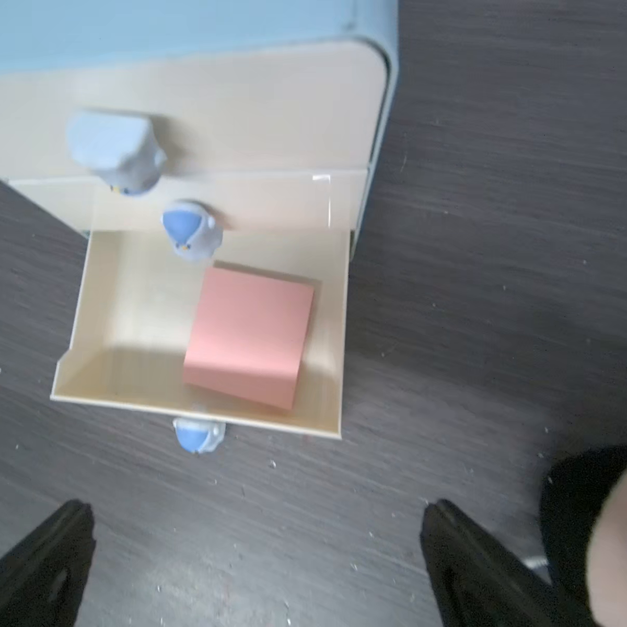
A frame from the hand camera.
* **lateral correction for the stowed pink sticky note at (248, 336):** left
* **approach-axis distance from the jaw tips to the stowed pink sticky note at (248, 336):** 13.7 cm
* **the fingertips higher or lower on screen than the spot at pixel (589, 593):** higher
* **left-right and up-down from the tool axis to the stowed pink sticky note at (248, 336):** left: 1.2 cm, then down: 2.6 cm
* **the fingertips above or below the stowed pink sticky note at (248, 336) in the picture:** below
